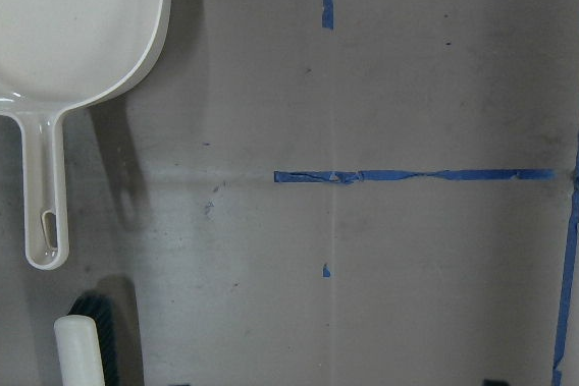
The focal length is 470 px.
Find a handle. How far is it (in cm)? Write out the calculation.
Pixel: (44, 171)
Edge pixels: (39, 113), (46, 269)
Size in the image = √((46 − 39)² + (269 − 113)²) = 156 px
Actual size ≈ 12.7 cm
Distance = focal length × actual size / size in the image = 470 × 12.7 / 156 = 38.3 cm
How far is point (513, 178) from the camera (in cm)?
45.1
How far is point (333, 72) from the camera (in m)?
0.436
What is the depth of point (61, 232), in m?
0.376
